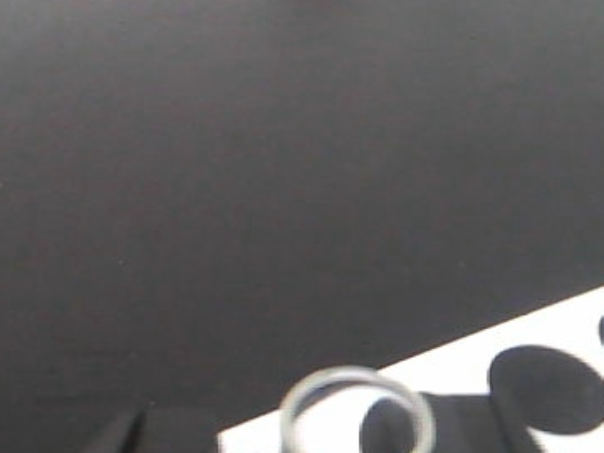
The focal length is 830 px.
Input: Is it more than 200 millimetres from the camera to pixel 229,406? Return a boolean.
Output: true
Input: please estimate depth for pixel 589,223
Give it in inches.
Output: Maybe 14.3 inches.
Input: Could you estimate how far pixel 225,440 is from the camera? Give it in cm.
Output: Somewhere near 15.0 centimetres.
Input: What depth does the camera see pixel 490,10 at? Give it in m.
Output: It's roughly 0.552 metres from the lens.
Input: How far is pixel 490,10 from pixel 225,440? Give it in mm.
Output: That's roughly 462 millimetres.
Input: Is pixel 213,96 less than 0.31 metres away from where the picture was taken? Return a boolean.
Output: false
